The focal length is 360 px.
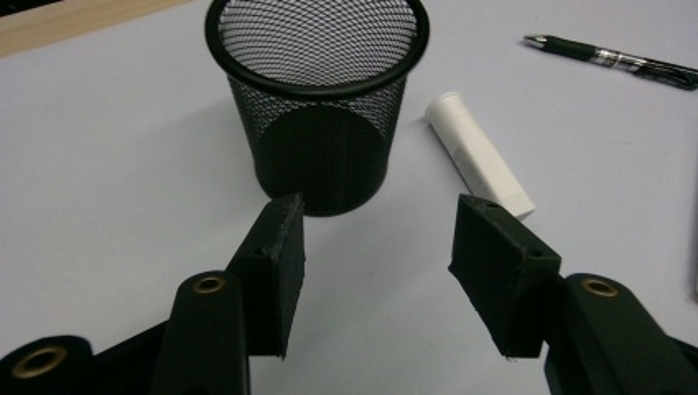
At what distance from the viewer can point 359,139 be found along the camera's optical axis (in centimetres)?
16.1

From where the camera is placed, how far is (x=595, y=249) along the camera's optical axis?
0.679ft

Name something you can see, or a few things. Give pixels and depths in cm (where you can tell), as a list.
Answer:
- black wire-mesh cup (316,91)
- short white plastic tube (478,152): 21.3 cm

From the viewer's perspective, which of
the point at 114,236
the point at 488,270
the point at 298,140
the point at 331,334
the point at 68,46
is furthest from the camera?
the point at 68,46

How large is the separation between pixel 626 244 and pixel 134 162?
0.305m

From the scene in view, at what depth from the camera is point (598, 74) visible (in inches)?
11.11

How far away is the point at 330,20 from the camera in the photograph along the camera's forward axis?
18.9cm

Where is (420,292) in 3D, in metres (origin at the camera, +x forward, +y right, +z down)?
(0.191, 0.038, 0.051)

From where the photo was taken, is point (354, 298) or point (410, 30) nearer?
point (410, 30)

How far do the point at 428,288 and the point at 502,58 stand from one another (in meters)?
0.204

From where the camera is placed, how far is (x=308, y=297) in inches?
7.40

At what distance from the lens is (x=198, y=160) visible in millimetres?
229

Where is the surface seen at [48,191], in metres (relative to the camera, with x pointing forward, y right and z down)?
(0.214, -0.182, -0.004)

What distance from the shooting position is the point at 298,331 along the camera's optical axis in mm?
179

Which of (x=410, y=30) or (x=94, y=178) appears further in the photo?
(x=94, y=178)

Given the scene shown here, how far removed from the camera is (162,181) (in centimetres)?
22.0

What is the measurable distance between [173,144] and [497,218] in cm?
21.6

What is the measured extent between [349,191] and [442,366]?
0.100 metres
